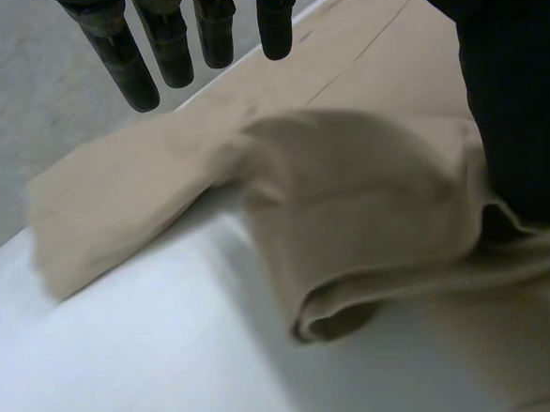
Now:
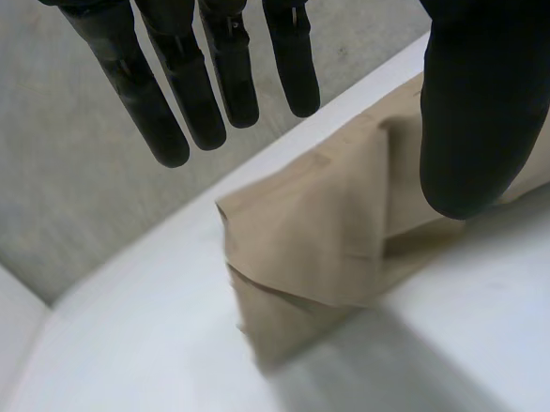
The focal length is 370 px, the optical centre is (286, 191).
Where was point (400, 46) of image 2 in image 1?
out of view
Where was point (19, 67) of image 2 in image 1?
out of view
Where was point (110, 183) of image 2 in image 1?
out of view
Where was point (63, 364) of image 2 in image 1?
out of view
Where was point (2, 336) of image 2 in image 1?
out of view
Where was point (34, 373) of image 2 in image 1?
out of view
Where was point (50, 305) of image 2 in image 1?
out of view
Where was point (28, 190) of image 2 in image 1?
out of view
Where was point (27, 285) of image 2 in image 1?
out of view
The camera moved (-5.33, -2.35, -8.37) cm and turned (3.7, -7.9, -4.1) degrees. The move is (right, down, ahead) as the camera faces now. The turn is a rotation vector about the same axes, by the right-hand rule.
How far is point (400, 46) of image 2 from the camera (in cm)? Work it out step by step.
Same point in image 1: out of view, so can't triangulate
Depth ~ 82.8 cm
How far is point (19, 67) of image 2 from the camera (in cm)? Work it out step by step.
Same point in image 1: out of view, so can't triangulate
Depth ~ 60.5 cm
